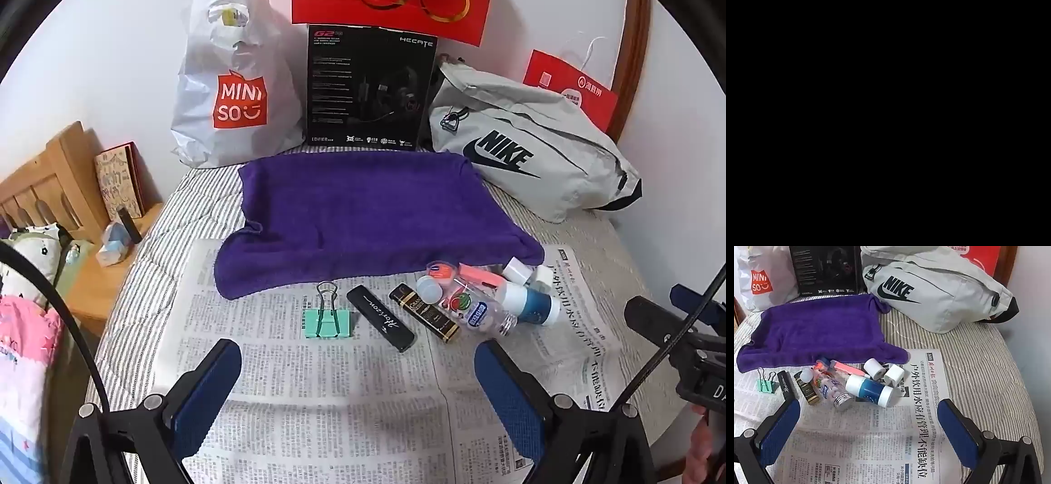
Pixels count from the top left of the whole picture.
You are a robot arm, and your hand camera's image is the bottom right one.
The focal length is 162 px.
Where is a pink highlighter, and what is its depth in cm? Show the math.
Pixel: (845, 368)
Endpoints: (830, 363), (870, 377)
Size in pixels = √((870 - 830)² + (377 - 363)²) = 42 px
Actual size ≈ 8.5 cm
Depth = focal length · actual size / size in pixels = 162 · 8.5 / 42 = 32.8 cm
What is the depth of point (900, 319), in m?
0.423
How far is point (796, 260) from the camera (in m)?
0.418
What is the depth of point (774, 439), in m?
0.066
